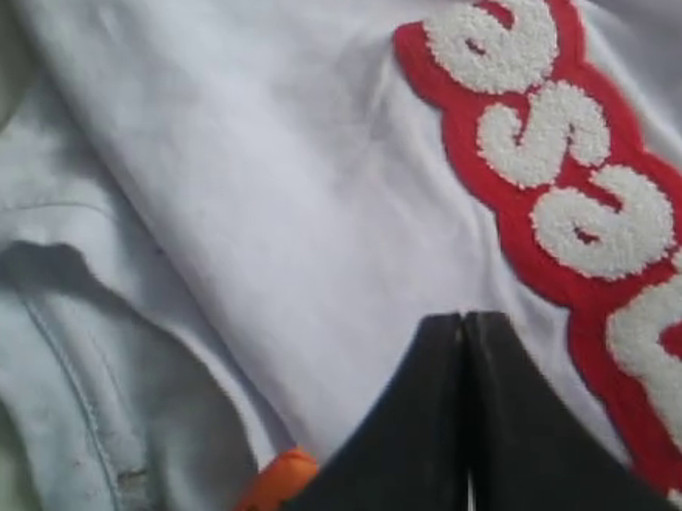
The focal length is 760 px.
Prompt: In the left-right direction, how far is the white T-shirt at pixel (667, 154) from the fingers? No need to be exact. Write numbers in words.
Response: right seven centimetres

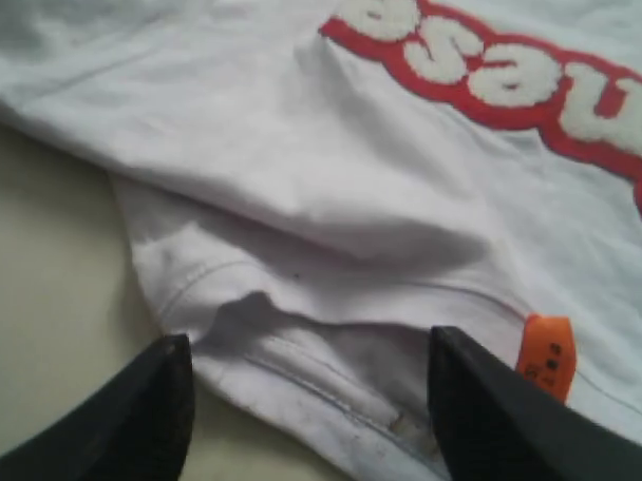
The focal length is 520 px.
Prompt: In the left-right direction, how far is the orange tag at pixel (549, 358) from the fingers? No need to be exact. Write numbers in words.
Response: right seven centimetres

